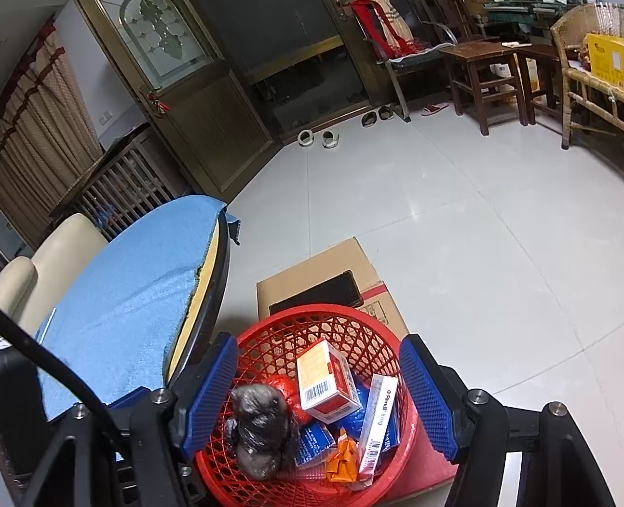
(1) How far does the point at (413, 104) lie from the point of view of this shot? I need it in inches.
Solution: 83.5 inches
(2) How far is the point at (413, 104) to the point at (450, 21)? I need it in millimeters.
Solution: 860 millimeters
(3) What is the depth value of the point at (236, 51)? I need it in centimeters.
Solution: 205.8 centimeters
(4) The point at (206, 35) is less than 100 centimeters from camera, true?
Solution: No
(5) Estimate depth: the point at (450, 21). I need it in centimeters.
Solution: 165.3 centimeters
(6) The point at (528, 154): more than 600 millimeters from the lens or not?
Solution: Yes
